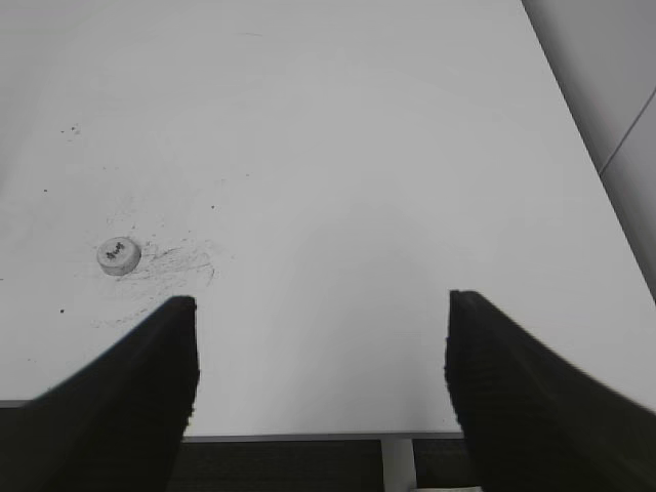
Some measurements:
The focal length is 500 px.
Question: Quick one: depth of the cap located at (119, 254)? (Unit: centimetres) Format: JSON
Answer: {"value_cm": 38.2}

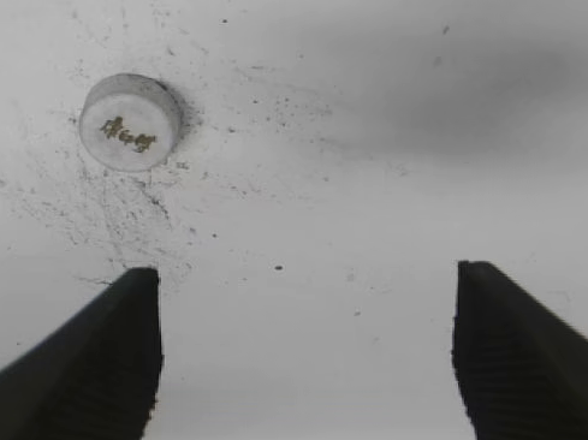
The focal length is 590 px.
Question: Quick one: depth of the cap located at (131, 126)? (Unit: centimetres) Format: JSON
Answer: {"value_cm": 17.8}

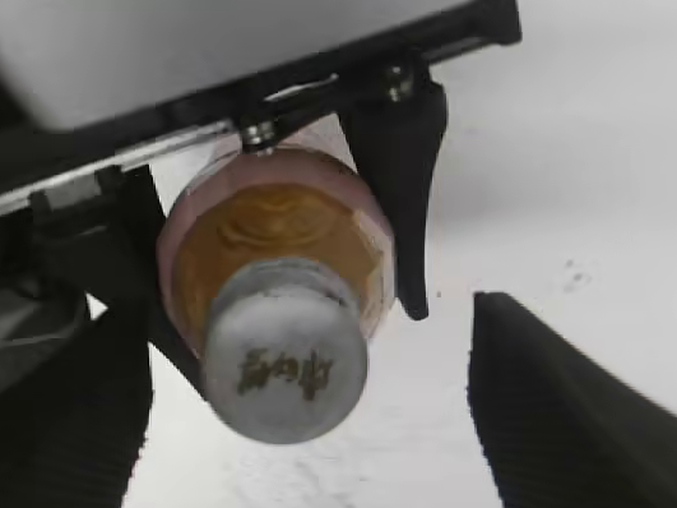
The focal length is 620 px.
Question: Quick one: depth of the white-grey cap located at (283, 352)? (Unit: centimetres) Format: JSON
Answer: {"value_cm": 10.5}

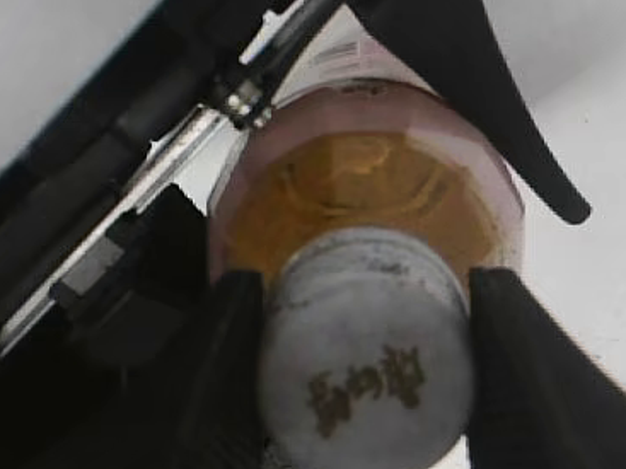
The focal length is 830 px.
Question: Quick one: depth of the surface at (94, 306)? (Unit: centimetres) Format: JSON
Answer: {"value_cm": 16.7}

